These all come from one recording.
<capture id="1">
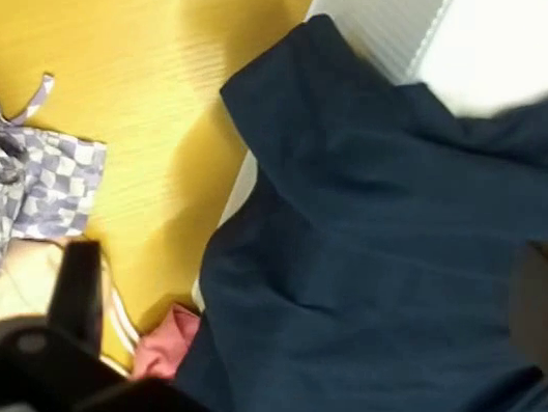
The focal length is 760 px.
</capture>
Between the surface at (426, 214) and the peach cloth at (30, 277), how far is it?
32.3 cm
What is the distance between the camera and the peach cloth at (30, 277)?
I'd say 59.8 cm.
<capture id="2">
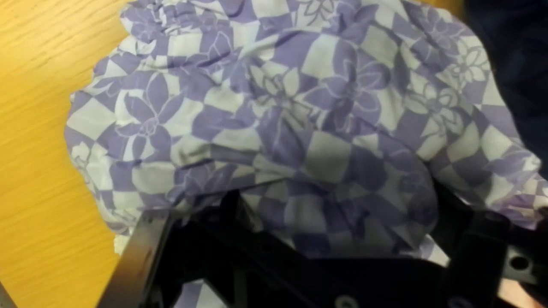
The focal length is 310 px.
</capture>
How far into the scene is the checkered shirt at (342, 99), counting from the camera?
That's 11.8 cm.
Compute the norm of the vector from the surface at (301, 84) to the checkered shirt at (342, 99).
roughly 1.7 cm
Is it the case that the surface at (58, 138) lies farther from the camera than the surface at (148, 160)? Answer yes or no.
yes
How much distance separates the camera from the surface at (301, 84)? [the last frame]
That's 12.1 cm.
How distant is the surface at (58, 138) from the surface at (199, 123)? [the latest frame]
Just about 16.1 cm.
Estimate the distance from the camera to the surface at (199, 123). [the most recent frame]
I'd say 11.9 cm.
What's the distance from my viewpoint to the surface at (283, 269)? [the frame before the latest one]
About 48.8 cm from the camera.
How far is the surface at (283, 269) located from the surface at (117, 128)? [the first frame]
I get 18.9 cm.
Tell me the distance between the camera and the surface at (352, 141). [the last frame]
Somewhere near 11.8 cm.
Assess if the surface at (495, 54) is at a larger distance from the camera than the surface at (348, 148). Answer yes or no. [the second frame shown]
yes
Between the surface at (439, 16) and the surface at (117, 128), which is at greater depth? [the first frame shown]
The surface at (117, 128), it's more distant.
